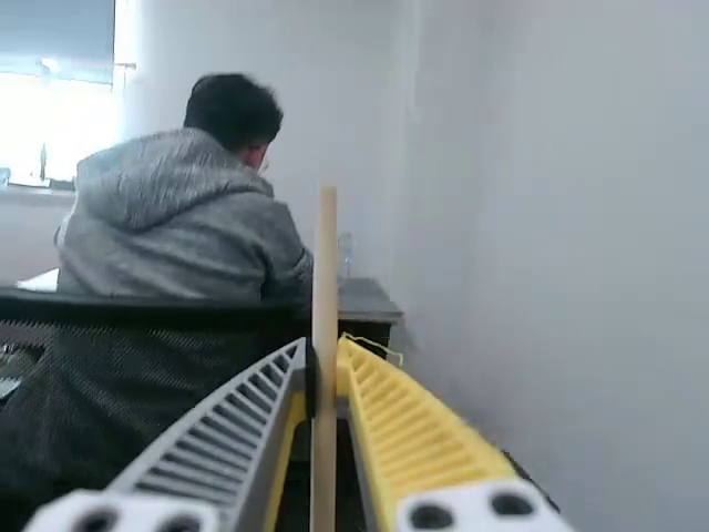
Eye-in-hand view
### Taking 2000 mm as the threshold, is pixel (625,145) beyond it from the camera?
no

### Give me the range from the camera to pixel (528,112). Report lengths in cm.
It's 113.3 cm away.

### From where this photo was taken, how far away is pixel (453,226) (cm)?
About 145.2 cm from the camera.

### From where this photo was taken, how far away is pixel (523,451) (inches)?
Approximately 43.8 in.

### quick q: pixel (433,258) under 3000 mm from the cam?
yes

